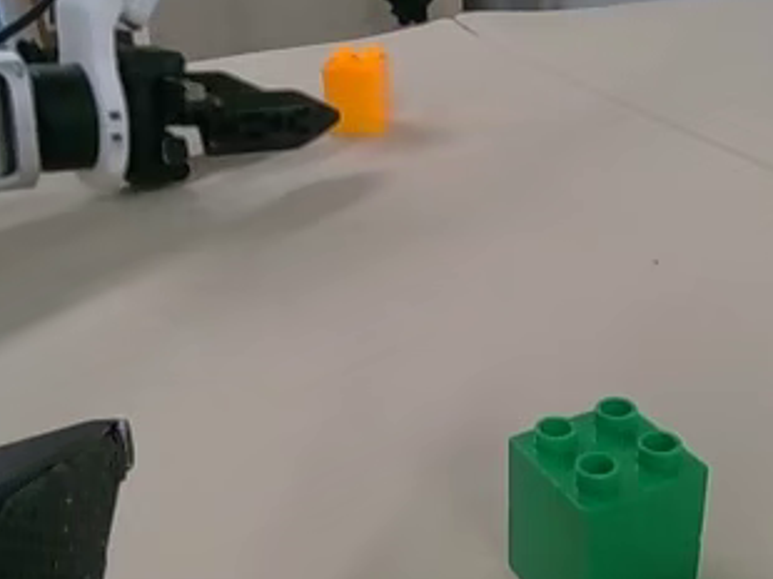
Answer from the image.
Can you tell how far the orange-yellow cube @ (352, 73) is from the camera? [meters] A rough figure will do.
About 0.53 m.

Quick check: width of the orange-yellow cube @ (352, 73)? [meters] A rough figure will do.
About 0.03 m.

